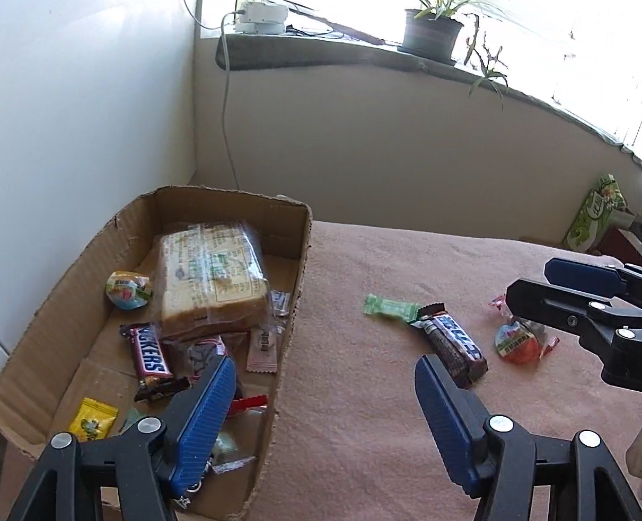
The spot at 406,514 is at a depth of 0.151 m.
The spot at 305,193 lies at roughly 0.767 m from the camera.
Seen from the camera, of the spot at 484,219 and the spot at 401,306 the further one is the spot at 484,219.
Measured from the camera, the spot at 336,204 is 0.791 m away.
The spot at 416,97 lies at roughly 0.637 m from the camera.
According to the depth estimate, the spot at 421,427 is 0.204 m from the camera.
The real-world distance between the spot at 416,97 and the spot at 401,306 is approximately 0.554 m.
